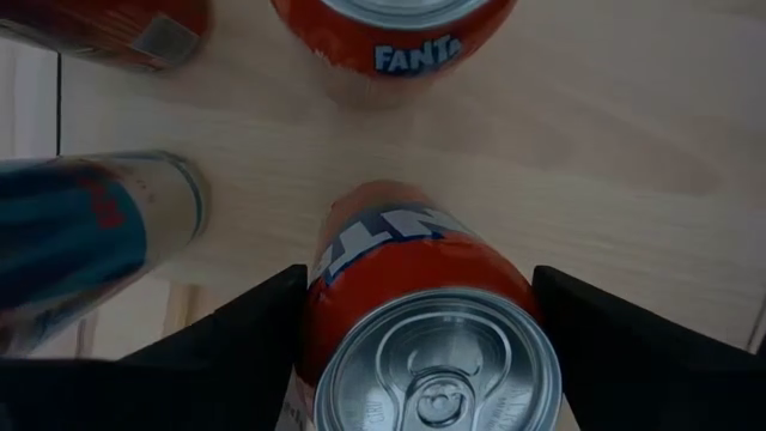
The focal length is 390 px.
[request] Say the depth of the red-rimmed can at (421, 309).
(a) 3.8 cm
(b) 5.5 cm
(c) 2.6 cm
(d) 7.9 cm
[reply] (d) 7.9 cm
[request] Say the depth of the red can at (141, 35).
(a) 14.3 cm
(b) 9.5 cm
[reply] (a) 14.3 cm
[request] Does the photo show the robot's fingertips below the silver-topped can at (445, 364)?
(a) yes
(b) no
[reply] (b) no
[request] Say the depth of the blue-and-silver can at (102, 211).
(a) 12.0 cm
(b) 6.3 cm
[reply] (a) 12.0 cm
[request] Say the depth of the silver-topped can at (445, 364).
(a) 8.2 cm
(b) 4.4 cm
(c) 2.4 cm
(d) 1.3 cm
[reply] (a) 8.2 cm
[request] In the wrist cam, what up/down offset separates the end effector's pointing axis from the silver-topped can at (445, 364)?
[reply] Down 0.2 cm
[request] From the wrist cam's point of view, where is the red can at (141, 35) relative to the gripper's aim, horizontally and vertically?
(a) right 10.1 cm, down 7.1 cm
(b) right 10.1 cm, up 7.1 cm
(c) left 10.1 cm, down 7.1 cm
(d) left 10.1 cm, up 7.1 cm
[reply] (d) left 10.1 cm, up 7.1 cm
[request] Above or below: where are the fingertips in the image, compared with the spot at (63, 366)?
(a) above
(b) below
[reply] (a) above
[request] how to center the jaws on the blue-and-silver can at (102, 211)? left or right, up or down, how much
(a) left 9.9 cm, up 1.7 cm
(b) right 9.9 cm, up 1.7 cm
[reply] (a) left 9.9 cm, up 1.7 cm
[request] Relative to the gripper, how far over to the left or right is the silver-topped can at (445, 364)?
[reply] Right 0.3 cm
